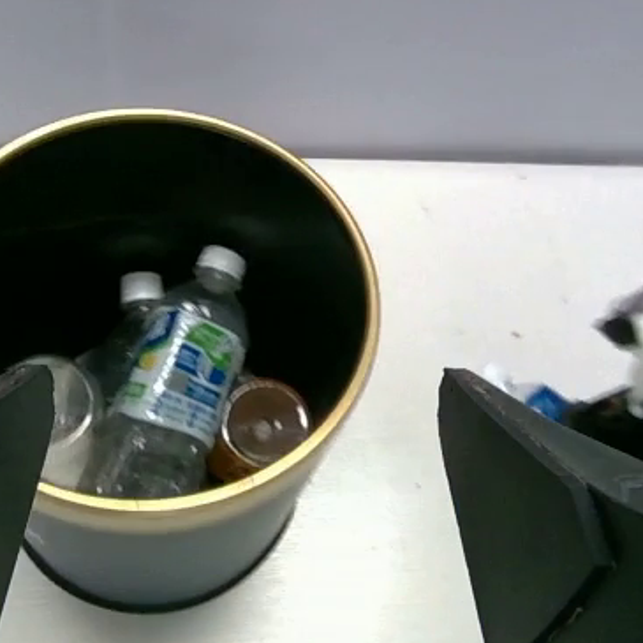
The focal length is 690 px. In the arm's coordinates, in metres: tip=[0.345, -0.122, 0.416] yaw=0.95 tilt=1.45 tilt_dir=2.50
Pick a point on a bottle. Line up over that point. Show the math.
Bottle: at (157, 432)
Where the gripper would land: (169, 631)
Error right in the picture ≈ -0.020 m
Error up in the picture ≈ 0.081 m
Picture right, in the arm's axes = (cos(yaw), sin(yaw)) = (cos(0.95), sin(0.95)) = (0.582, 0.813)
Picture up, in the arm's axes = (-sin(yaw), cos(yaw)) = (-0.813, 0.582)
Move = error right × picture right + error up × picture up = -0.020 × (0.582, 0.813) + 0.081 × (-0.813, 0.582) = (-0.077, 0.031) m
Target = tip + move = (0.345, -0.122) + (-0.077, 0.031) = (0.268, -0.091) m
Length of the move = √((-0.077)² + 0.031²) = 0.083 m
Already lined up (within 0.02 m)? 0.083 ≥ 0.02, so no
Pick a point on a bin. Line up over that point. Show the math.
Bin: at (101, 194)
Where the gripper would land: (169, 631)
Error right in the picture ≈ -0.067 m
Error up in the picture ≈ 0.215 m
Picture right, in the arm's axes = (cos(yaw), sin(yaw)) = (cos(0.95), sin(0.95)) = (0.582, 0.813)
Picture up, in the arm's axes = (-sin(yaw), cos(yaw)) = (-0.813, 0.582)
Move = error right × picture right + error up × picture up = -0.067 × (0.582, 0.813) + 0.215 × (-0.813, 0.582) = (-0.214, 0.071) m
Target = tip + move = (0.345, -0.122) + (-0.214, 0.071) = (0.131, -0.051) m
Length of the move = √((-0.214)² + 0.071²) = 0.225 m
Already lined up (within 0.02 m)? 0.225 ≥ 0.02, so no
